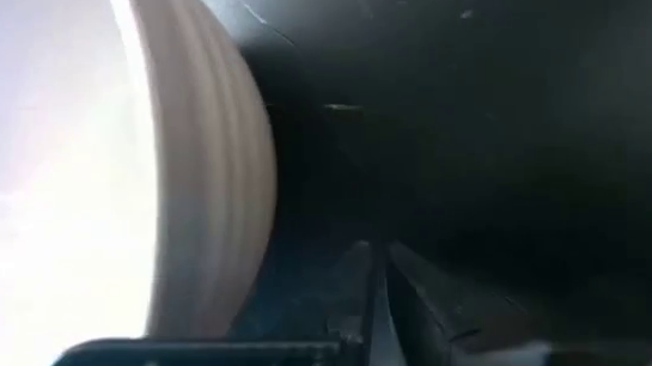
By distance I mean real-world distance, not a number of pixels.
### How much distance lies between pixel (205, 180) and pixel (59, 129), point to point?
0.105 meters or so.

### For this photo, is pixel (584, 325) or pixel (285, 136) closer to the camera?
Pixel (584, 325).

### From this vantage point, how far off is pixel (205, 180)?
Pixel (205, 180) sits about 0.085 meters away.

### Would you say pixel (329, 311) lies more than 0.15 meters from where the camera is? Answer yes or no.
no

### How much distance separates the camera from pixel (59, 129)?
Approximately 0.154 meters.

